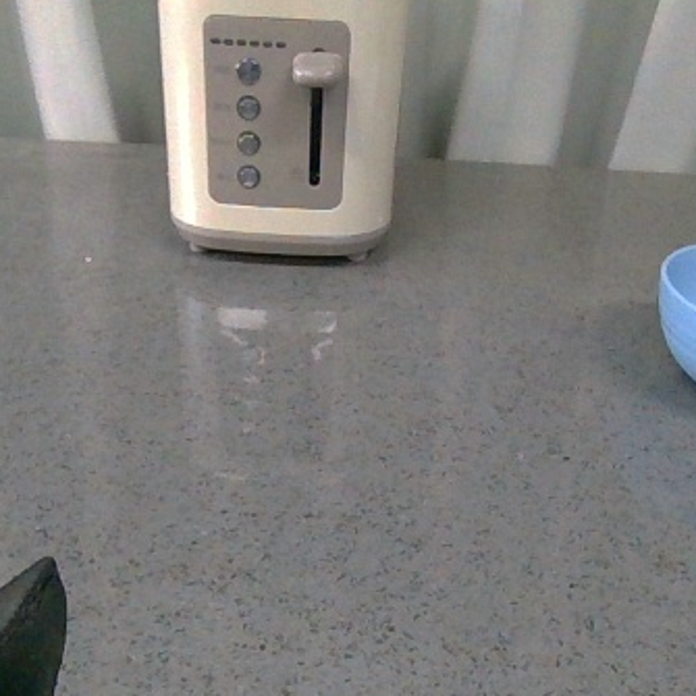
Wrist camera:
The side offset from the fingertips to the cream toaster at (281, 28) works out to 3.3 cm left.
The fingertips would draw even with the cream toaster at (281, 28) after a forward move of 43.2 cm.
